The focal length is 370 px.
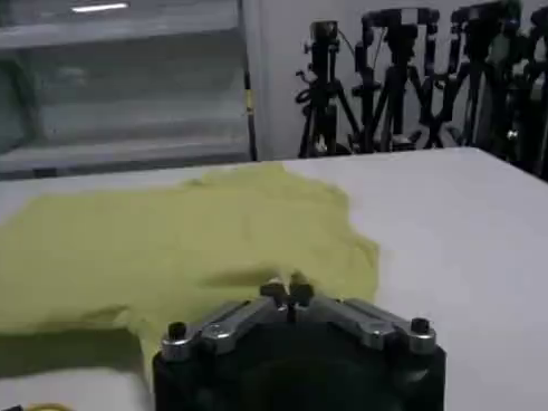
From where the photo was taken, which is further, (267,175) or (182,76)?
(182,76)

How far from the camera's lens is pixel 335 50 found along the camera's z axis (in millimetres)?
1098

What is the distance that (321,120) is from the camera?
1.190 meters

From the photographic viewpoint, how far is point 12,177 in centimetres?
138.2

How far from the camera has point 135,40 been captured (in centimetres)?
142.0

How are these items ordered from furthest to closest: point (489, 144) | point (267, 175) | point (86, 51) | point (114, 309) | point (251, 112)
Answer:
point (86, 51)
point (489, 144)
point (251, 112)
point (267, 175)
point (114, 309)

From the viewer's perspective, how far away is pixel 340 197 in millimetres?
531

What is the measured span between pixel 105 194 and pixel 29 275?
23.3cm

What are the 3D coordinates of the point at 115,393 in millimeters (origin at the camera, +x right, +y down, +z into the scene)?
(-113, 133, 259)

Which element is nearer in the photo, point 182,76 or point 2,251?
point 2,251

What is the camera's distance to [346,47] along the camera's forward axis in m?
1.598

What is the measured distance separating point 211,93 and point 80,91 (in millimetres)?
524

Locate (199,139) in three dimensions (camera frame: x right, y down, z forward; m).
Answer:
(-0.248, -0.219, 1.234)

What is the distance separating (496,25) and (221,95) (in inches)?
38.76

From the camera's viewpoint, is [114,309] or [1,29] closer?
[114,309]

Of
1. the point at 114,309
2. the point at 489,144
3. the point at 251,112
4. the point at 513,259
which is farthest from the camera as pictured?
the point at 489,144

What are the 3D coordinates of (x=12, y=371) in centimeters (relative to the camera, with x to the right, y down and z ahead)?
(-20.5, 13.0, 28.6)

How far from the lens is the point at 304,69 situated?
160.7 centimetres

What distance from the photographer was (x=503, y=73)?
1.133 m

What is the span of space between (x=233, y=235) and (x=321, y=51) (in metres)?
0.914

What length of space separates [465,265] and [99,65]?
152.0 cm

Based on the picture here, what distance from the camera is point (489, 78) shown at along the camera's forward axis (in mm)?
1256

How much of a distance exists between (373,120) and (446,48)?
17.71 inches
